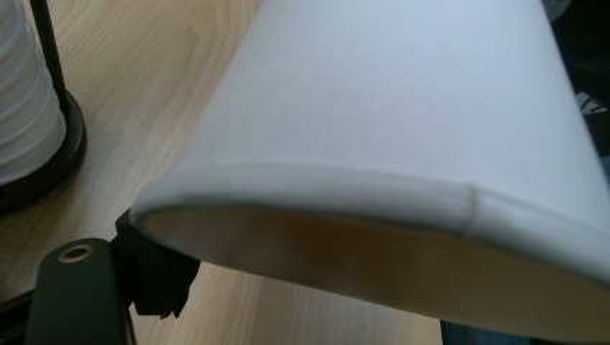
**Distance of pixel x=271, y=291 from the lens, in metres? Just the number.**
0.195

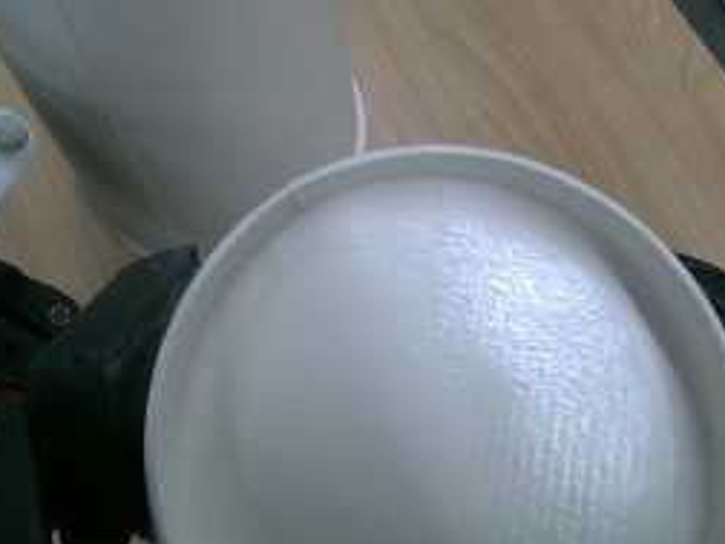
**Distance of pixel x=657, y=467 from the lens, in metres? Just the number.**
0.073

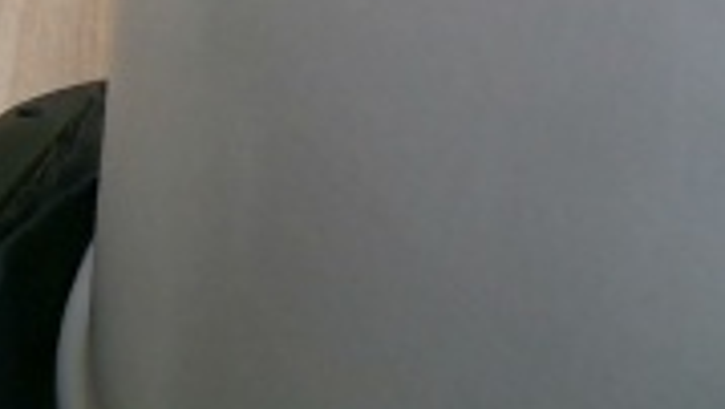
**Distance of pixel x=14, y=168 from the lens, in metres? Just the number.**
0.068

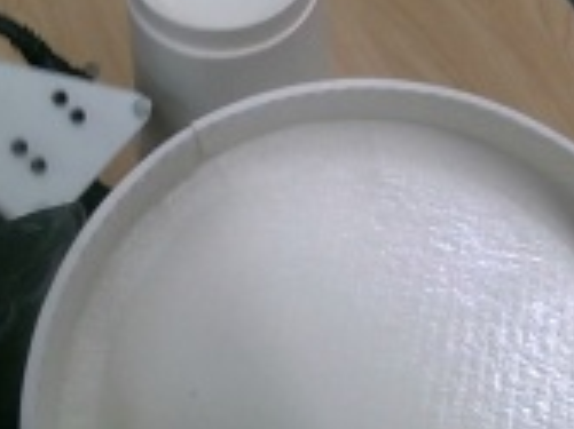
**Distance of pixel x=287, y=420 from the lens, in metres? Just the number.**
0.074

